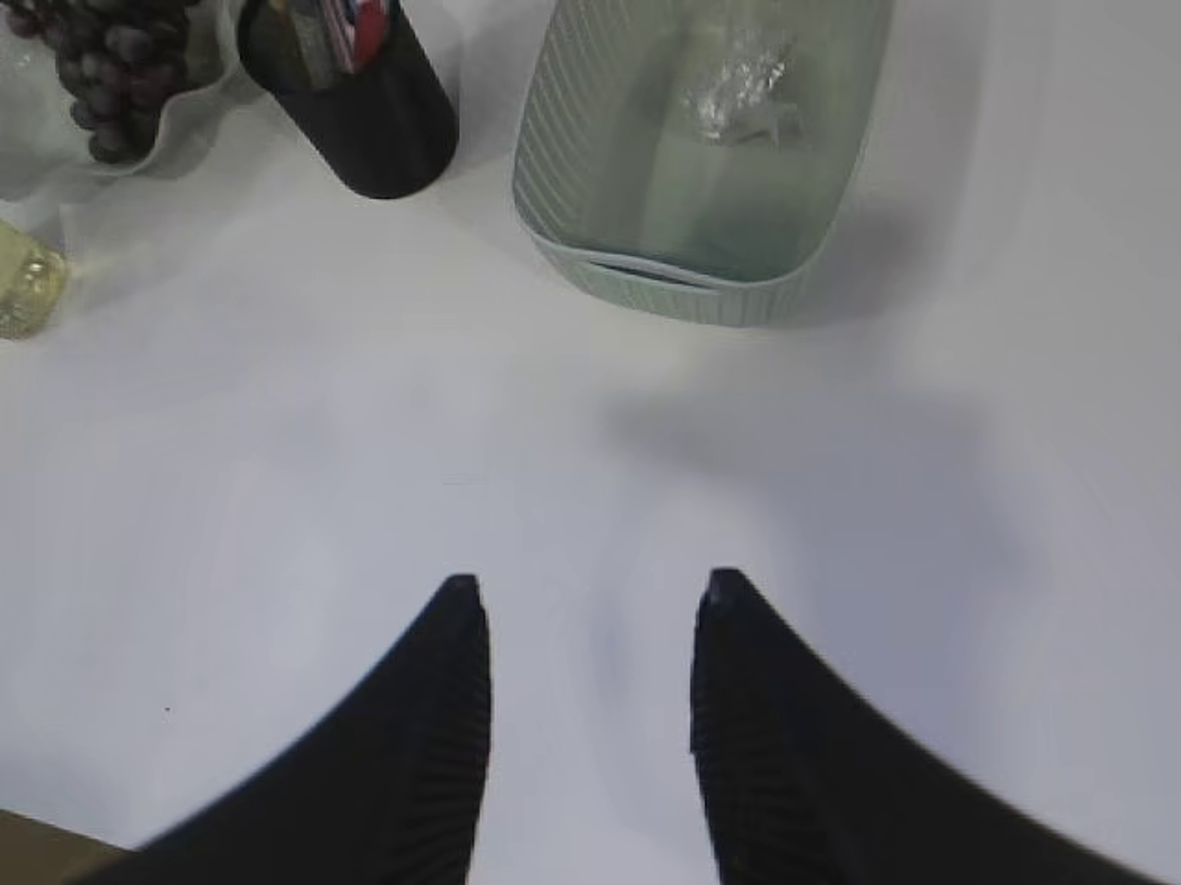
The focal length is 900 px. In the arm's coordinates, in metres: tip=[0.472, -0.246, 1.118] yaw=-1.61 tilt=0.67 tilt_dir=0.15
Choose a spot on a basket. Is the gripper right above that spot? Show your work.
Basket: pixel (667, 222)
Spot straight below the gripper: (673, 613)
Gap right in the picture ≈ 0.002 m
Gap up in the picture ≈ 0.208 m
Picture right, in the arm's axes = (cos(yaw), sin(yaw)) = (cos(-1.61), sin(-1.61)) = (-0.039, -0.999)
Picture up, in the arm's axes = (-sin(yaw), cos(yaw)) = (0.999, -0.039)
Move = gap right · picture right + gap up · picture up = 0.002 · (-0.039, -0.999) + 0.208 · (0.999, -0.039) = (0.208, -0.010) m
Target = tip + move = (0.472, -0.246) + (0.208, -0.010) = (0.680, -0.256) m
Distance to move = √(0.208² + (-0.010)²) = 0.208 m
Lined up (within 0.02 m)? 0.208 ≥ 0.02, so no
